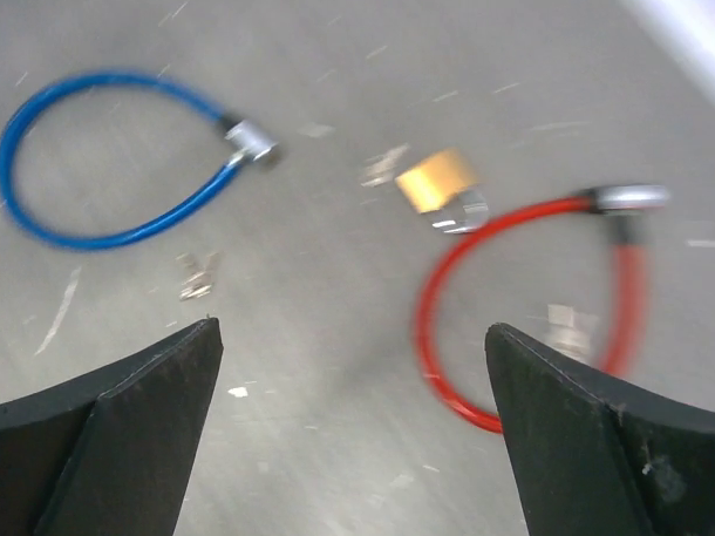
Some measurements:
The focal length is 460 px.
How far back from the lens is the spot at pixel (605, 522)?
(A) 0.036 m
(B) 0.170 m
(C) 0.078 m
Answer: C
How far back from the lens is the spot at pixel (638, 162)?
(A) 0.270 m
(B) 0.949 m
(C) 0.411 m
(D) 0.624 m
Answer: C
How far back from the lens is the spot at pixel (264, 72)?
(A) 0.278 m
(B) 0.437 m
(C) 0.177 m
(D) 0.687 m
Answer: B
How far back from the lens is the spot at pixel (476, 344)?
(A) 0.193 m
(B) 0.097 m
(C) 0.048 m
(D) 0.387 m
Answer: D
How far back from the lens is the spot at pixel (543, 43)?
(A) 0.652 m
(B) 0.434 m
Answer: B
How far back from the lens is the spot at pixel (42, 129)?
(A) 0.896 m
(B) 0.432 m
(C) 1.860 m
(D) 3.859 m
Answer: B
